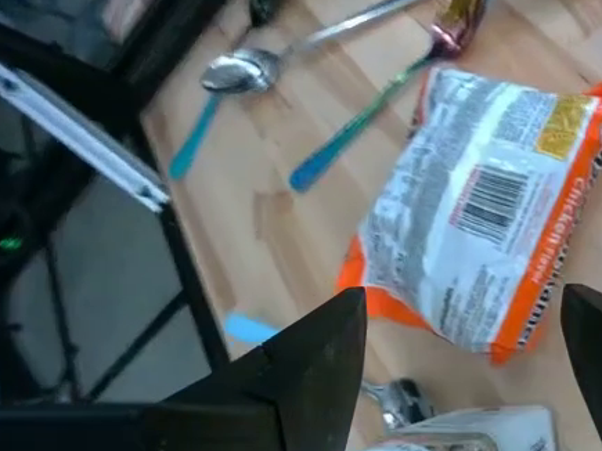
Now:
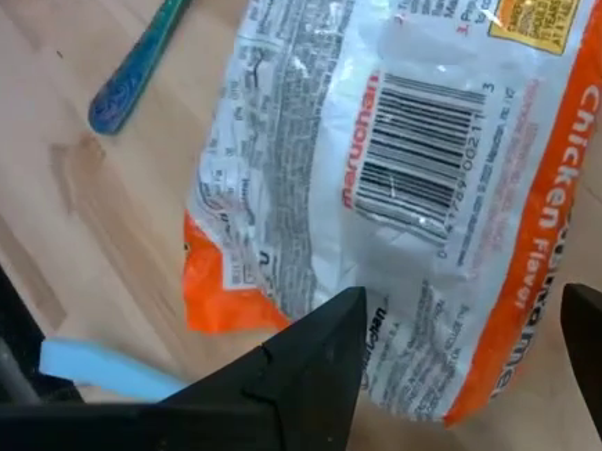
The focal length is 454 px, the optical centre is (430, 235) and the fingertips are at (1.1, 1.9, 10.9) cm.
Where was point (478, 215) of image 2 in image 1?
[519, 229]
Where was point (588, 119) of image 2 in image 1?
[578, 193]
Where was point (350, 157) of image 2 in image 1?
[459, 199]
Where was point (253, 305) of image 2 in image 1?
[377, 293]
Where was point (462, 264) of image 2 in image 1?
[508, 257]
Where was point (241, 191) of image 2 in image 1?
[395, 220]
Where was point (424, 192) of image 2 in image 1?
[493, 219]
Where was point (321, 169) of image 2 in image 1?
[444, 205]
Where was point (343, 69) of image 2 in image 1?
[464, 160]
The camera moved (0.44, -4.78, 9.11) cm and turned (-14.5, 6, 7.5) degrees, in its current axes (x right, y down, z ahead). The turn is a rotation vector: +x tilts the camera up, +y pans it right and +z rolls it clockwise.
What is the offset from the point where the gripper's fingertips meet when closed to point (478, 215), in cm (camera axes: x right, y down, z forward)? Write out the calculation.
In image 1: (519, 229)
Lens distortion: small
Corrected for the turn = (519, 229) rotated by (14.5, -6, -7.5) degrees = (464, 103)
Disparity in y = 103 - 215 = -112 px
Pixels from centre = 103 - 235 = -132 px
Depth = (focal length * move down - pixels from centre * move ahead) / disparity = (454 * (-4.78) - (-132) * 9.11) / (-112) = (-2170.12 - (-1202.52)) / (-112) = -967.6 / (-112) = 8.6 cm
Right of the camera = (x - centre x) * depth / focal length = (478 - 430) * 8.6 / 454 = 0.9 cm
Down from the camera = (y - centre y) * depth / focal length = (215 - 235) * 8.6 / 454 = -0.4 cm
From the fingertips = (right, down, depth) - fingertips = (0.9, -0.4, 8.6) - (1.1, 1.9, 10.9) = (-0.2, -2.3, -2.3) cm
Is that point where the fingertips would close? no
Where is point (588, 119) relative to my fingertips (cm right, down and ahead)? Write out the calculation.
In image 1: (578, 193)
Lens distortion: small
Corrected for the turn = (578, 193) rotated by (14.5, -6, -7.5) degrees = (520, 58)
Disparity in x = 520 - 588 = -68 px
Pixels from centre = 520 - 430 = 90 px
Depth = (focal length * move right - pixels from centre * move ahead) / disparity = (454 * 0.44 - 90 * 9.11) / (-68) = (199.76 - 819.9) / (-68) = -620.14 / (-68) = 9.1 cm
Right of the camera = (x - centre x) * depth / focal length = (588 - 430) * 9.1 / 454 = 3.2 cm
Down from the camera = (y - centre y) * depth / focal length = (119 - 235) * 9.1 / 454 = -2.3 cm
From the fingertips = (right, down, depth) - fingertips = (3.2, -2.3, 9.1) - (1.1, 1.9, 10.9) = (2.1, -4.2, -1.8) cm
Is that point where the fingertips would close? no
